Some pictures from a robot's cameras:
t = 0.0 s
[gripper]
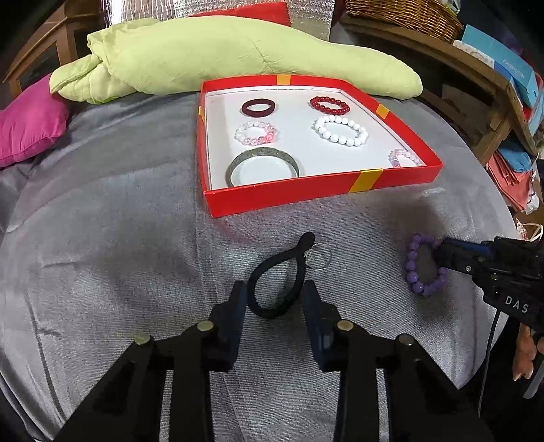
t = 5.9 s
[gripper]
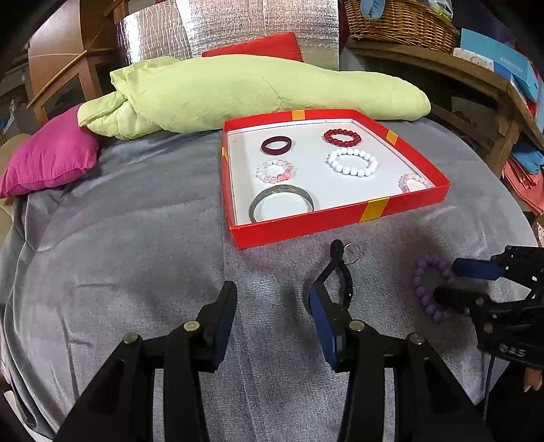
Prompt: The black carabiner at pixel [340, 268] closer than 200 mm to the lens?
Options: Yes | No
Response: Yes

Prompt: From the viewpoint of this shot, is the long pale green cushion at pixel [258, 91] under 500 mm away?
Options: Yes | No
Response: Yes

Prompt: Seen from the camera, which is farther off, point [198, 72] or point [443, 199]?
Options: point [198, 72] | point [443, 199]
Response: point [198, 72]

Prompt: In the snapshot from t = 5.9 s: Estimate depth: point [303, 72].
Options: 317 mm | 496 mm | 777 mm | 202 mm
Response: 317 mm

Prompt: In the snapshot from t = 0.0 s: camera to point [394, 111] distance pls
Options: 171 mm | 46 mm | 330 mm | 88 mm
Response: 330 mm

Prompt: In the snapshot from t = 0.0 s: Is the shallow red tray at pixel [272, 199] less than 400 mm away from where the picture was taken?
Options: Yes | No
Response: Yes

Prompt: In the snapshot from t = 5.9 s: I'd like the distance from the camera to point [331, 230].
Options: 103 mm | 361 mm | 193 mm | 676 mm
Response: 193 mm

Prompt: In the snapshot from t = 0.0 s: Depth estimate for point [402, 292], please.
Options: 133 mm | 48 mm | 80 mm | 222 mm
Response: 133 mm

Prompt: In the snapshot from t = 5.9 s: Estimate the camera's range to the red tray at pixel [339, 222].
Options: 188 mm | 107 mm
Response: 188 mm

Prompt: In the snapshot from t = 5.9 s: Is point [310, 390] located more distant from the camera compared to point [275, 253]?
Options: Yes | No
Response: No

